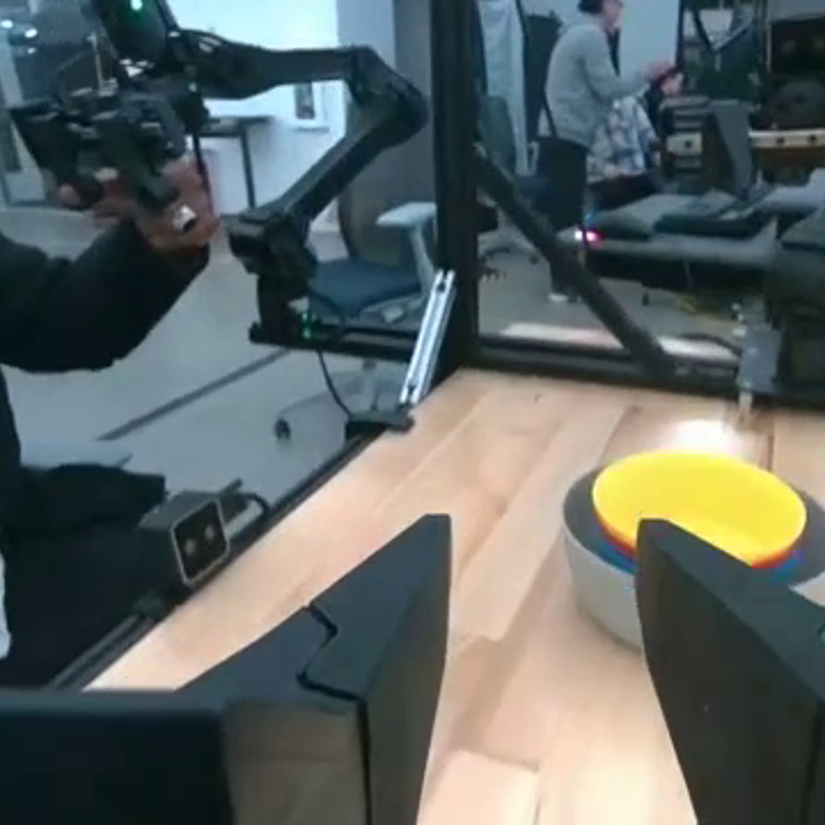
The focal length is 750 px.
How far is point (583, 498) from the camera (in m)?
0.452
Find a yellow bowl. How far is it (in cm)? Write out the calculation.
Location: (702, 491)
Edge pixels: (593, 496), (805, 516)
Apparent span = sqrt((805 - 593)^2 + (516 - 496)^2) = 213 px
Real span: about 11.7 cm
Depth = focal length * real span / apparent span = 750 * 11.7 / 213 = 41.2 cm
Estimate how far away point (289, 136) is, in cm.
486.9
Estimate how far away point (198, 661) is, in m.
0.411
